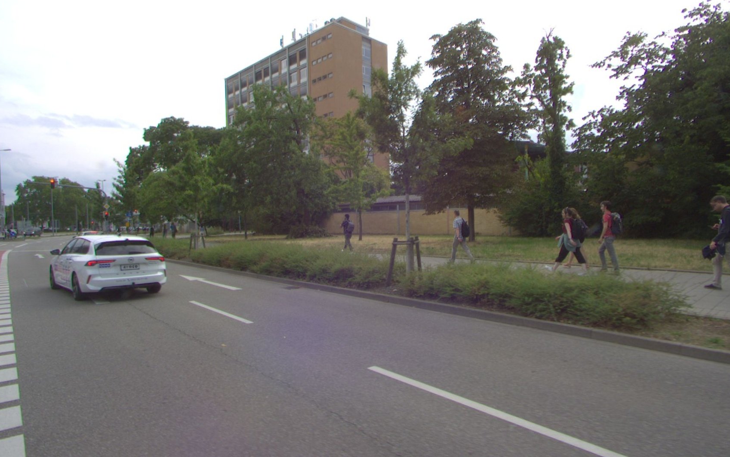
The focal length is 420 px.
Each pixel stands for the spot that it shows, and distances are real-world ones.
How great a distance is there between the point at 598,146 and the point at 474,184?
31.9 ft

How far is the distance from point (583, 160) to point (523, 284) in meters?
18.5

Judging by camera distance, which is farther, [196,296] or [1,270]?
[1,270]

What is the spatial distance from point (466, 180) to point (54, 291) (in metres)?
16.6

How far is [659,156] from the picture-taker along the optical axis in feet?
66.8

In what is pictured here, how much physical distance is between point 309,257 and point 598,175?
752 inches

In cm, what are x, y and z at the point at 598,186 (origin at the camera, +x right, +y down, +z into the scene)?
(1338, -233, 2432)

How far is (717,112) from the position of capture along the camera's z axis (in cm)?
1756

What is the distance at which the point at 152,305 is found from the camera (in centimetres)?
865

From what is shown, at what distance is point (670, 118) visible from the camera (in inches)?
758

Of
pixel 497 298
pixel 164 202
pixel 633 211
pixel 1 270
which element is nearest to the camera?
pixel 497 298

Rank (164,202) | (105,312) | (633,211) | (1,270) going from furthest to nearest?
1. (164,202)
2. (633,211)
3. (1,270)
4. (105,312)

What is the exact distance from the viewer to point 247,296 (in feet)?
31.8

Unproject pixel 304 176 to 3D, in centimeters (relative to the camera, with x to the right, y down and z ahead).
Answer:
(-429, -353, 2998)

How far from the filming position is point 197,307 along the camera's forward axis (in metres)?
8.39

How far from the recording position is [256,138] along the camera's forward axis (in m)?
30.4

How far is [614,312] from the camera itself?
5815 mm

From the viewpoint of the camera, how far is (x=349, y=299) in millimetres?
9282

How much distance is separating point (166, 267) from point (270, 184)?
75.0 ft

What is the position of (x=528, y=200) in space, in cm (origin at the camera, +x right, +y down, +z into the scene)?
(1062, -175, 2757)

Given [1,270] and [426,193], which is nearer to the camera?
[1,270]

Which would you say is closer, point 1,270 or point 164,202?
point 1,270

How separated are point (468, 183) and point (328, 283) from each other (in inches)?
456
